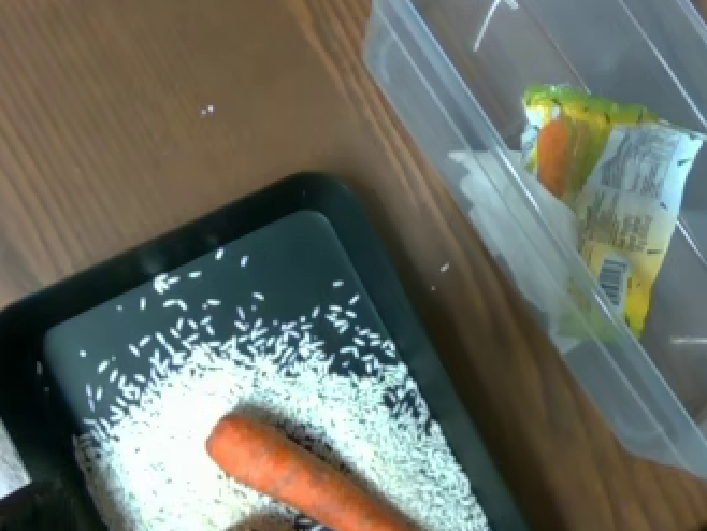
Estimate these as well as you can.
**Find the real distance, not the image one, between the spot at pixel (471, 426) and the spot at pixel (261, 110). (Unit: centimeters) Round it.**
about 21 cm

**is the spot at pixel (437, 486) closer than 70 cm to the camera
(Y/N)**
Y

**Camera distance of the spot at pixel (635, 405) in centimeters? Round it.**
about 34 cm

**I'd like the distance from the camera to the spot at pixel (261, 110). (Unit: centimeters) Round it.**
about 40 cm

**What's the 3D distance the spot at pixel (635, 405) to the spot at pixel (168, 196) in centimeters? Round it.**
about 26 cm

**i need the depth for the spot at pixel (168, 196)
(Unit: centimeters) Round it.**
about 38 cm

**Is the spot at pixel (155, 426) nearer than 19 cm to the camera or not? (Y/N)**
N

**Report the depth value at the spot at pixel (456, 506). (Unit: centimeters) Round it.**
about 37 cm

